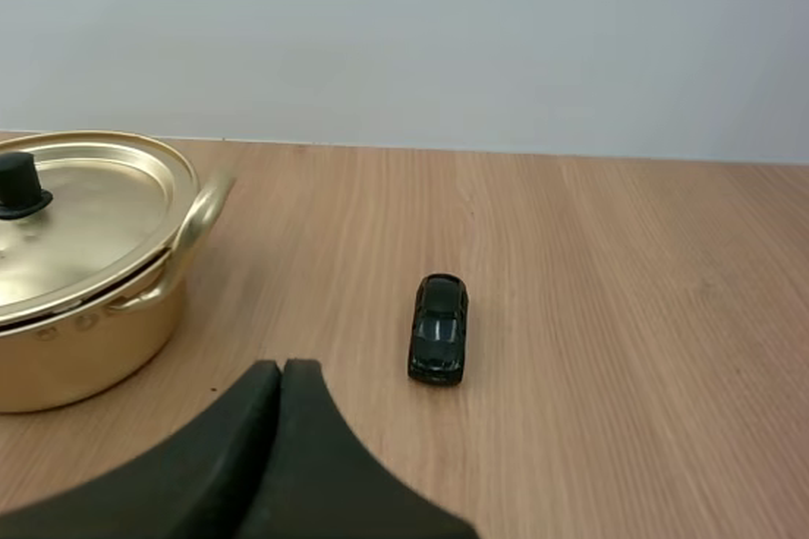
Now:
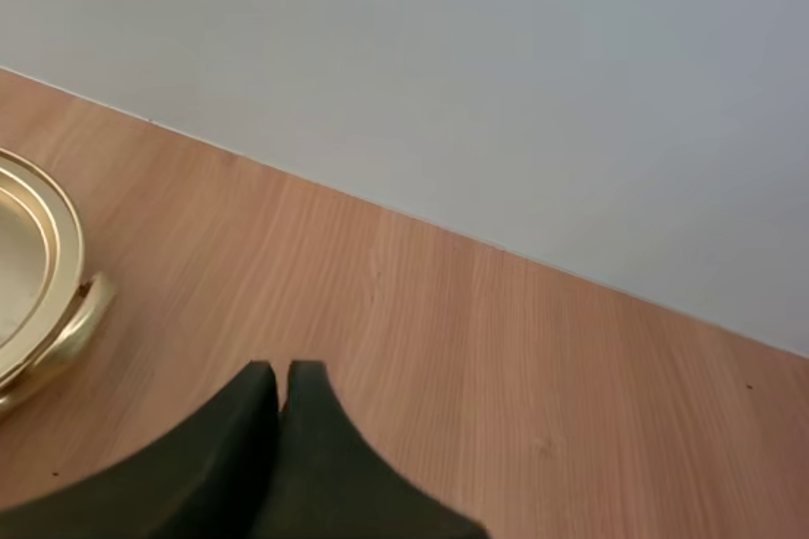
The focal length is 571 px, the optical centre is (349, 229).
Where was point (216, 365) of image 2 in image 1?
[339, 287]
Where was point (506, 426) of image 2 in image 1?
[652, 279]
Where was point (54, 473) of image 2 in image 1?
[213, 391]
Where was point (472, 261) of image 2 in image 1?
[558, 170]
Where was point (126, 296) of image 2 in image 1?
[240, 255]
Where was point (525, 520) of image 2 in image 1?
[710, 348]
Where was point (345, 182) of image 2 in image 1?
[412, 139]
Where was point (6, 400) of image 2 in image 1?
[156, 289]
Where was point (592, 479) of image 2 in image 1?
[769, 304]
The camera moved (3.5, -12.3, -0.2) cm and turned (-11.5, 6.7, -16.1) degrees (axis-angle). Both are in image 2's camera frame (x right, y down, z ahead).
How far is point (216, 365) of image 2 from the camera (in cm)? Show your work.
In image 1: (339, 287)
Lens distortion: small
Corrected for the turn = (339, 287) rotated by (11.5, -6.7, 16.1) degrees = (273, 159)
Shift in y = 159 − 365 = -206 px
Pixels from centre = 159 − 229 = -70 px
Depth = (focal length × move down − pixels from centre × move ahead) ÷ shift = (571 × (-12.3) − (-70) × (-0.2)) ÷ (-206) = (-7023.3 − 14) ÷ (-206) = -7037.3 ÷ (-206) = 34.2 cm
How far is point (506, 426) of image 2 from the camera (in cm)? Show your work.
In image 1: (652, 279)
Lens distortion: small
Corrected for the turn = (652, 279) rotated by (11.5, -6.7, 16.1) degrees = (561, 234)
Shift in y = 234 − 426 = -192 px
Pixels from centre = 234 − 229 = 5 px
Depth = (focal length × move down − pixels from centre × move ahead) ÷ shift = (571 × (-12.3) − 5 × (-0.2)) ÷ (-192) = (-7023.3 − (-1)) ÷ (-192) = -7022.3 ÷ (-192) = 36.6 cm
